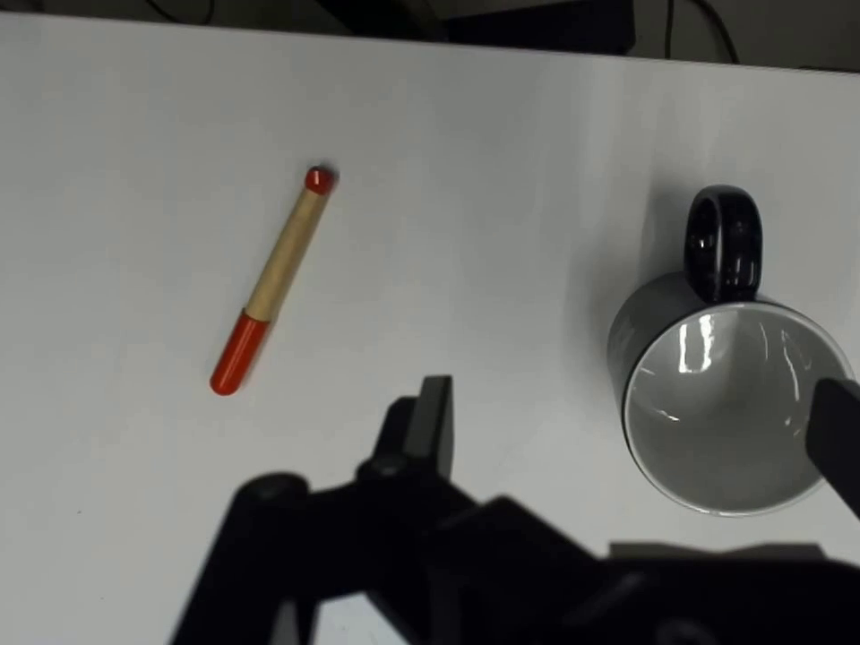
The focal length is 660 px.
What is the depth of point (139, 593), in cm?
39.9
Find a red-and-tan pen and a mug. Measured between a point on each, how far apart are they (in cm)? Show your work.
Red-and-tan pen: pixel (281, 265), depth ≈ 34.2 cm
Mug: pixel (719, 359), depth ≈ 33.5 cm
Offset in the image plane ≈ 23.1 cm
Depth offset = 34.2 − 33.5 = 0.7 cm
Straight-line distance = √(offset in the image plane² + depth offset²) = √(23.1² + 0.7²) = 23.1 cm
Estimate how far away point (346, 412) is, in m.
0.366
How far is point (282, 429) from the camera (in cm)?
37.1
